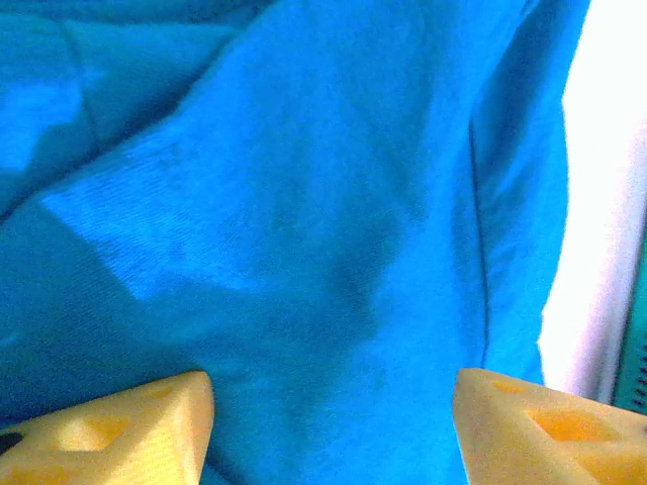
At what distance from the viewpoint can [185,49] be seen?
7.5 cm

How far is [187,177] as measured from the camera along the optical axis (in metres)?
0.077

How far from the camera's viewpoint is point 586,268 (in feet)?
0.802

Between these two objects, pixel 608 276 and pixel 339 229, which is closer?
pixel 339 229

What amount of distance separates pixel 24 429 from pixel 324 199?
7.2 cm

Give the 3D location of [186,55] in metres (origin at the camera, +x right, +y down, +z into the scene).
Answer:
(-0.026, -0.036, 0.075)

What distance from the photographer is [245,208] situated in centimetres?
8.6

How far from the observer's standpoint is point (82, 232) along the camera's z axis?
0.227ft

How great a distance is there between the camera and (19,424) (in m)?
0.067

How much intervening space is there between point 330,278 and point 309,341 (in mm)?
17

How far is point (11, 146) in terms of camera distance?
6.5 cm

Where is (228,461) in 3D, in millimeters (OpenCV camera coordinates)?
(-24, 54, 98)

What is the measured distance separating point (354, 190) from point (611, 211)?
0.229m

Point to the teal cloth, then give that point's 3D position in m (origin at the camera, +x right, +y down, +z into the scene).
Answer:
(303, 202), at (-0.005, -0.009, 0.094)

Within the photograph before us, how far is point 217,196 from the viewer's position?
0.268 feet

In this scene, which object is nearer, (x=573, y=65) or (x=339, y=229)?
(x=339, y=229)

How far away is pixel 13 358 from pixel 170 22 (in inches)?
2.64

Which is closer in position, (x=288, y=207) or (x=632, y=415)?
(x=632, y=415)
